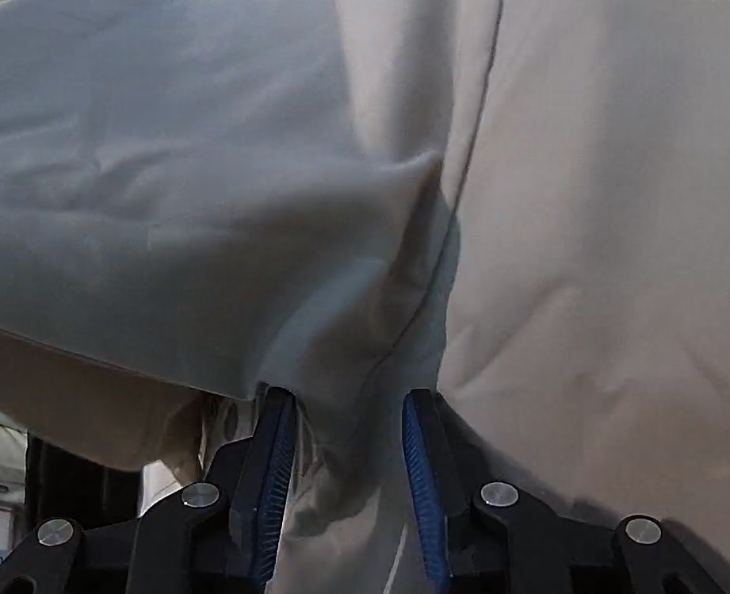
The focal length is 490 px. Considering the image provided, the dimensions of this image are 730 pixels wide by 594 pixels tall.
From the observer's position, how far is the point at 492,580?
0.214 ft

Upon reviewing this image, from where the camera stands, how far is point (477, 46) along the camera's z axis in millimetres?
106

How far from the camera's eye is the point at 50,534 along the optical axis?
62mm

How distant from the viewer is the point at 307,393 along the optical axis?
0.118 metres

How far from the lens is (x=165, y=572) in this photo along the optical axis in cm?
5.9

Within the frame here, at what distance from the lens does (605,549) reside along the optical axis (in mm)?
63

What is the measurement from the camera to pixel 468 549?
0.070m

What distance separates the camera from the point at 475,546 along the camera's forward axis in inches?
2.76

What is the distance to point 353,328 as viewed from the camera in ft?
0.383
